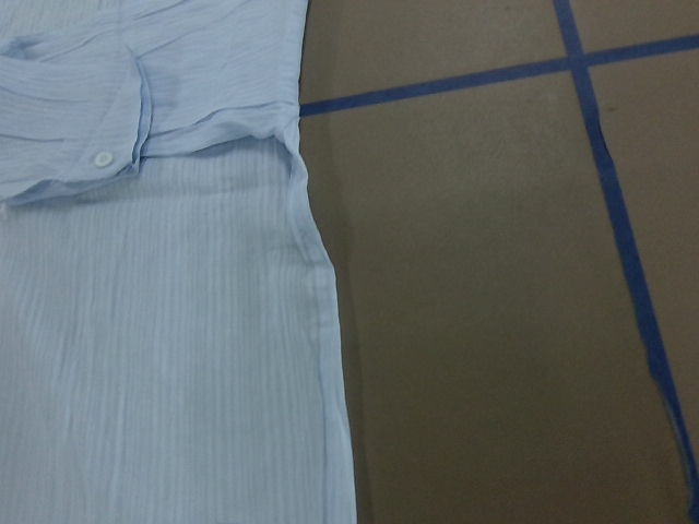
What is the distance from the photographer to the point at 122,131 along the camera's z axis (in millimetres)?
356

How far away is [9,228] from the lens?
351mm

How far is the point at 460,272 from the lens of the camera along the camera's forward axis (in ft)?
0.929

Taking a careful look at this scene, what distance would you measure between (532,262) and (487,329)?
4.5 cm

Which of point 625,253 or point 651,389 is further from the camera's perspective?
point 625,253

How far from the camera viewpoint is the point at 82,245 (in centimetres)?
33.6

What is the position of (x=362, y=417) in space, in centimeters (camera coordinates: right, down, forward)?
(0.6, 8.4, 26.9)

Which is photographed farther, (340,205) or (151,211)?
(151,211)

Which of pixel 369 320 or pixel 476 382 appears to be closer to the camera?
pixel 476 382

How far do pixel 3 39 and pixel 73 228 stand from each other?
0.203 metres

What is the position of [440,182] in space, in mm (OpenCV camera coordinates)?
(54, -46, 302)

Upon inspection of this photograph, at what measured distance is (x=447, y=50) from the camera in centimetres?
33.1

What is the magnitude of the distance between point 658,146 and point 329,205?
0.191m

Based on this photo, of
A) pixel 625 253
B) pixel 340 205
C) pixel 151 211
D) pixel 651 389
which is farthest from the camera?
pixel 151 211

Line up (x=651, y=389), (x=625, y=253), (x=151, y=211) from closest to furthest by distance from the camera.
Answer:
(x=651, y=389), (x=625, y=253), (x=151, y=211)

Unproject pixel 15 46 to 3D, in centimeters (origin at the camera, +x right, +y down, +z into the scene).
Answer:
(-27.2, -17.4, 40.8)

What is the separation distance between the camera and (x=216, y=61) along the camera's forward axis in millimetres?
365

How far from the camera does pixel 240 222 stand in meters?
0.319

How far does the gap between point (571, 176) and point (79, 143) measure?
331 millimetres

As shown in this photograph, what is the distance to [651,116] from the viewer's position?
0.291 m

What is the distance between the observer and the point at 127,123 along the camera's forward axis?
1.176 feet

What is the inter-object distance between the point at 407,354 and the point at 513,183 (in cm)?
11.6

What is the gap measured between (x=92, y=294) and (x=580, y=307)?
29.2cm
